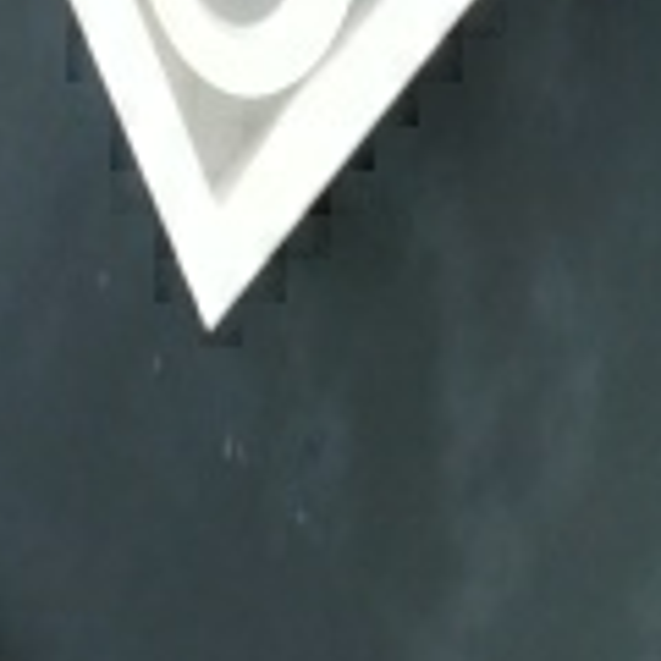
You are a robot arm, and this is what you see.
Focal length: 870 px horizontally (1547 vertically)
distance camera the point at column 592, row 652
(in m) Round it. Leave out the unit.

0.17

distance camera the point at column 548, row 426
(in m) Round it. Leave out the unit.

0.16

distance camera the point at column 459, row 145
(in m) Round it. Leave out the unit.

0.15

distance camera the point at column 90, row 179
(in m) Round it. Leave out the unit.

0.14

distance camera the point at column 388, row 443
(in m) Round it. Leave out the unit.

0.16

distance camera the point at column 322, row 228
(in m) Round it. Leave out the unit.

0.15

